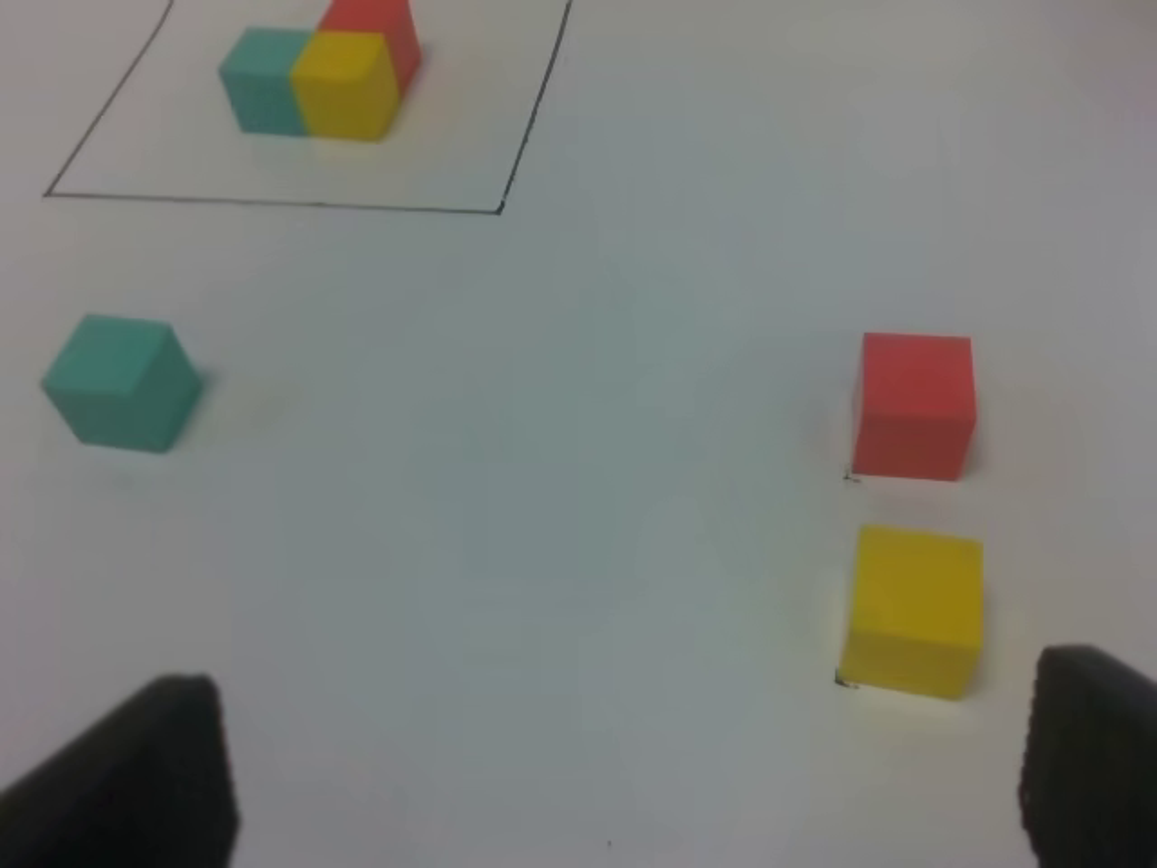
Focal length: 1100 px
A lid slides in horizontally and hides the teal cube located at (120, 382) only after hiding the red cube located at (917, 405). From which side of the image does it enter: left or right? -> Right
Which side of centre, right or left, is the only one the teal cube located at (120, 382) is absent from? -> Right
